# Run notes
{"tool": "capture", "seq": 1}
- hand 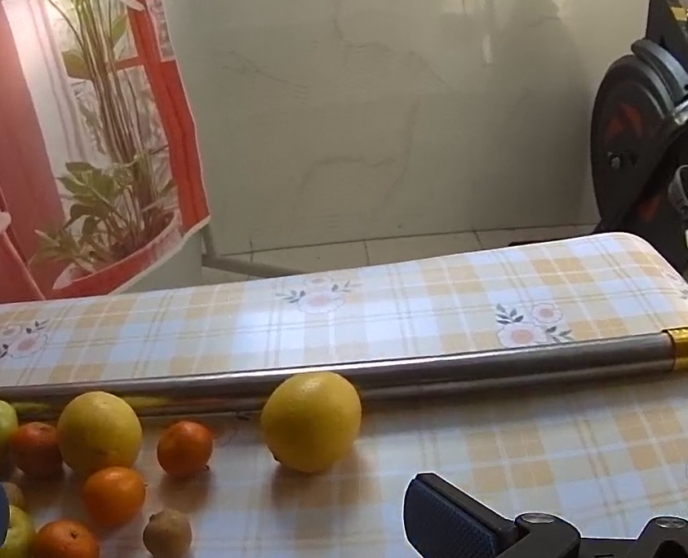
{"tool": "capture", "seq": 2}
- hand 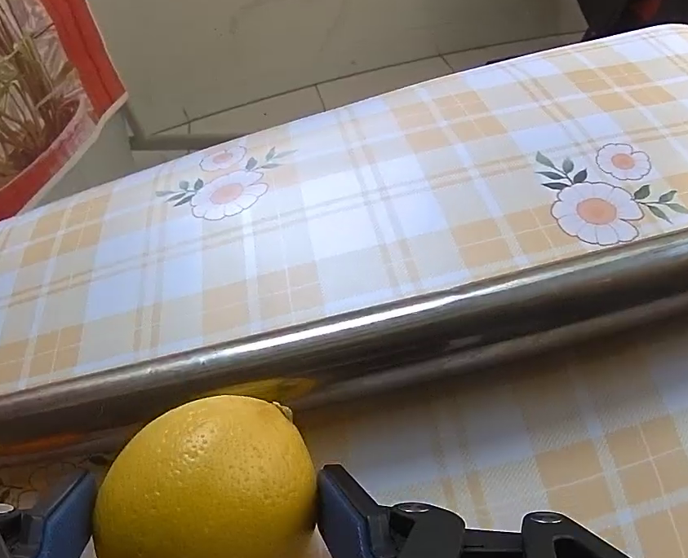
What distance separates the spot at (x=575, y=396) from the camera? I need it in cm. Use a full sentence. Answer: From the lens, the spot at (x=575, y=396) is about 18.4cm away.
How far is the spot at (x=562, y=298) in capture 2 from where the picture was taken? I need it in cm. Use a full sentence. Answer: The distance from the camera to the spot at (x=562, y=298) in capture 2 is 18.3cm.
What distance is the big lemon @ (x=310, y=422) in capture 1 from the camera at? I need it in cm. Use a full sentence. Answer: The depth of the big lemon @ (x=310, y=422) in capture 1 is 33.9cm.
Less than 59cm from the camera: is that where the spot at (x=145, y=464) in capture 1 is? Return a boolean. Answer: True
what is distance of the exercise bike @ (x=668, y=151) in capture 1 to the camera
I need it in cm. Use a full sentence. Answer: The picture puts the exercise bike @ (x=668, y=151) in capture 1 at a depth of 101.1cm.
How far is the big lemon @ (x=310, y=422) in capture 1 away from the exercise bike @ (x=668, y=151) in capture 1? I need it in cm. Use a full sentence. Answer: As the crow flies, the big lemon @ (x=310, y=422) in capture 1 to the exercise bike @ (x=668, y=151) in capture 1 is 98.0cm.
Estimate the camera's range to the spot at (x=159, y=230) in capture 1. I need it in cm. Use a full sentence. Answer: The range from the camera to the spot at (x=159, y=230) in capture 1 is 122.1cm.
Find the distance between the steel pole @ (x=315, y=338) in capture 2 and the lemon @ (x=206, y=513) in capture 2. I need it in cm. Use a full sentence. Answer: The steel pole @ (x=315, y=338) in capture 2 and the lemon @ (x=206, y=513) in capture 2 sit about 8.1cm from each other.
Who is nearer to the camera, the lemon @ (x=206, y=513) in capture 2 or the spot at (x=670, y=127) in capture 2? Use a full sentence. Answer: Checking the lemon @ (x=206, y=513) in capture 2 against the spot at (x=670, y=127) in capture 2, the one with less depth is the lemon @ (x=206, y=513) in capture 2.
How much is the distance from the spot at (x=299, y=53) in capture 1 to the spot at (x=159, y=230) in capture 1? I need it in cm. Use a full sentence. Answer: distance from the spot at (x=299, y=53) in capture 1 to the spot at (x=159, y=230) in capture 1 is roughly 52.4cm
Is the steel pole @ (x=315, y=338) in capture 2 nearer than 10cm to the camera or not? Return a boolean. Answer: False
